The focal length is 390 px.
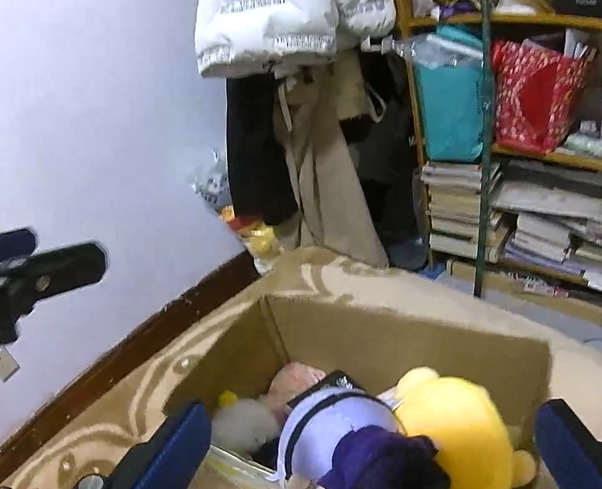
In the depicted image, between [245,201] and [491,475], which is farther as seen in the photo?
[245,201]

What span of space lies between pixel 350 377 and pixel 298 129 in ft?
2.617

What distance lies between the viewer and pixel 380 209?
3.873 ft

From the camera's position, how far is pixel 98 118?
0.986 meters

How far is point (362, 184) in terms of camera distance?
113.6 centimetres

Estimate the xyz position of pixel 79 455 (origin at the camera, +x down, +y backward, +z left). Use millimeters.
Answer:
(245, -372, 294)

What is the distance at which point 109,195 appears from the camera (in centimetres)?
106.8

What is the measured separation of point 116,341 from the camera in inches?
46.24

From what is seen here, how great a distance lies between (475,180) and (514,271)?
0.305m

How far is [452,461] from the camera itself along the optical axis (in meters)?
0.157

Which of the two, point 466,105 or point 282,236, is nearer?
point 466,105

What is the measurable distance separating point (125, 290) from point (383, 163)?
90.6 cm

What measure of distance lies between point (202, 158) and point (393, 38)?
2.287 feet

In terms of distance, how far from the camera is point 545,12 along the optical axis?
2.031 ft

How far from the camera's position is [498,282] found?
97.6cm

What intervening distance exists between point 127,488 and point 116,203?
116.7 cm

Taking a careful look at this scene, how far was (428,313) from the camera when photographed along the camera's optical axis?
0.437m

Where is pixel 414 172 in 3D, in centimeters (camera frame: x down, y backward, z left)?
(-20.9, -104.5, -31.4)

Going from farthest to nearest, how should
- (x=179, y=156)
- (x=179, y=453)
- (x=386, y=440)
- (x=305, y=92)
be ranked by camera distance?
(x=179, y=156)
(x=305, y=92)
(x=386, y=440)
(x=179, y=453)

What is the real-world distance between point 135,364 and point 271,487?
1157 mm

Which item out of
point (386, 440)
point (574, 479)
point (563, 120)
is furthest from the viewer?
point (563, 120)

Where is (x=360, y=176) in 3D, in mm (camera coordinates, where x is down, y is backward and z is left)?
(-200, -1100, -169)

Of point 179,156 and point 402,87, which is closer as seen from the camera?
point 402,87
